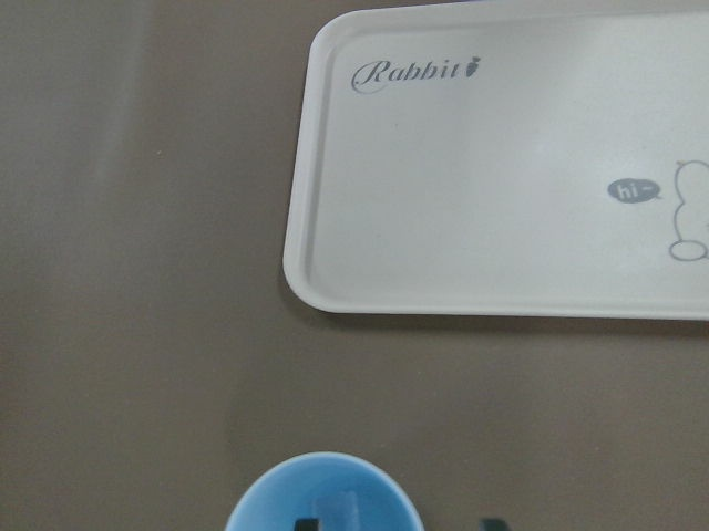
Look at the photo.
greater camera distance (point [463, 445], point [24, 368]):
Point [24, 368]
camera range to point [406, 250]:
30.7 cm
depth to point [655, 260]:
28.2 cm
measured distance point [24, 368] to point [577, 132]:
37.4 cm
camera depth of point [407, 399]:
27.7 cm
